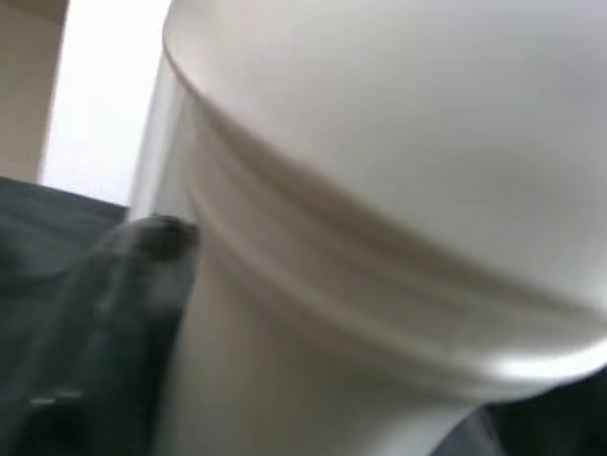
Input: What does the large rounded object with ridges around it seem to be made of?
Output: Painted wood or smooth plastic
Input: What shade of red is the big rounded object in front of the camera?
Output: It isn't red; it's white.
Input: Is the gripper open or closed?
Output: It isn't possible to tell, because the gripper's jaws can't be made out clearly.
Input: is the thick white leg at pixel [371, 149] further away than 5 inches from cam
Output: no
